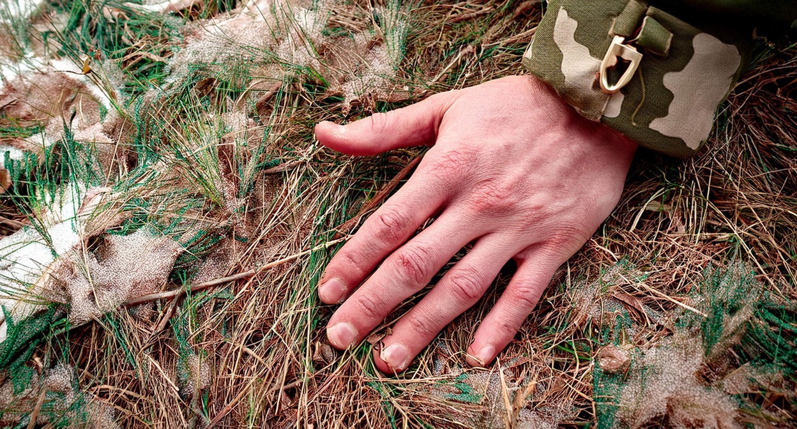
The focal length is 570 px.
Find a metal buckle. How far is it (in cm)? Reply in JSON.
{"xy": [612, 62], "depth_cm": 41.4}
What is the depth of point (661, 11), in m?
0.402
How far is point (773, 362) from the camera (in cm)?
40.9
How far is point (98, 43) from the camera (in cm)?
56.2
